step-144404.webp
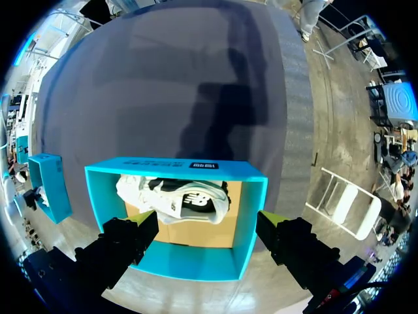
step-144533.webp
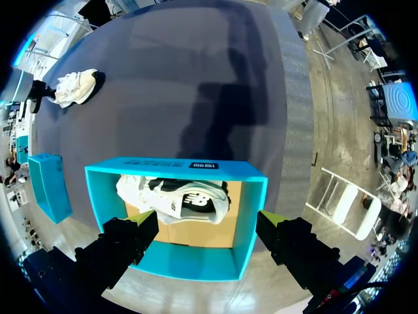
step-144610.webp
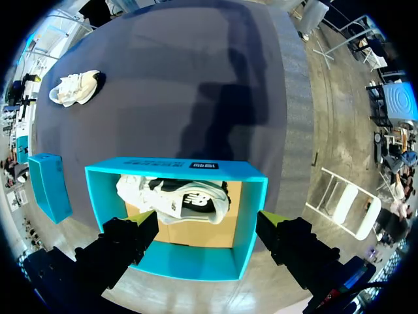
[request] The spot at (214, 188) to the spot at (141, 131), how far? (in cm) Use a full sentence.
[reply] The estimated distance from the spot at (141, 131) to the spot at (214, 188) is 24.1 cm.
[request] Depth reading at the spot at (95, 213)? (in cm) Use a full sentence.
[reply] The camera's distance to the spot at (95, 213) comes out to 23.6 cm.
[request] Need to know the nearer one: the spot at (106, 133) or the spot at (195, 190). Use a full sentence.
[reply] Comparing how far the spot at (106, 133) and the spot at (195, 190) are from the camera, the nearer is the spot at (195, 190).
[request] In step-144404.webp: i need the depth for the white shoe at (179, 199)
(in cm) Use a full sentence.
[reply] The white shoe at (179, 199) lies at roughly 25.3 cm from the camera.
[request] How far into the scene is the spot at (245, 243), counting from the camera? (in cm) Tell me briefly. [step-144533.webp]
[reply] The spot at (245, 243) sits 26.7 cm from the camera.
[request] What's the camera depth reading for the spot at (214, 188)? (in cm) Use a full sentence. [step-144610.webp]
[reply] The distance between the lens and the spot at (214, 188) is 28.7 cm.
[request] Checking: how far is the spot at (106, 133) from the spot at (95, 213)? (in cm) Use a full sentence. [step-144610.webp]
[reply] distance from the spot at (106, 133) to the spot at (95, 213) is roughly 24.0 cm
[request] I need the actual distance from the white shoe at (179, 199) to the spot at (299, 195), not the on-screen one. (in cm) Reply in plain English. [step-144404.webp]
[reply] Straight-line distance, the white shoe at (179, 199) to the spot at (299, 195): 36.5 cm.
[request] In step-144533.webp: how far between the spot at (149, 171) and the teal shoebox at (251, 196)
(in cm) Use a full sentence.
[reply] Between the spot at (149, 171) and the teal shoebox at (251, 196), the distance is 20.0 cm.
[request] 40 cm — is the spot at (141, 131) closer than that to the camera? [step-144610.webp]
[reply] Yep
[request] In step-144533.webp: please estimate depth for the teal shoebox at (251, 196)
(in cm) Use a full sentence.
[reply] The teal shoebox at (251, 196) appears at a camera distance of 26.3 cm.
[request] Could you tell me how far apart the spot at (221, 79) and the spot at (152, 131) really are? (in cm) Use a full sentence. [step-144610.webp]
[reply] Taking depth into account, the spot at (221, 79) and the spot at (152, 131) are 22.5 cm apart.
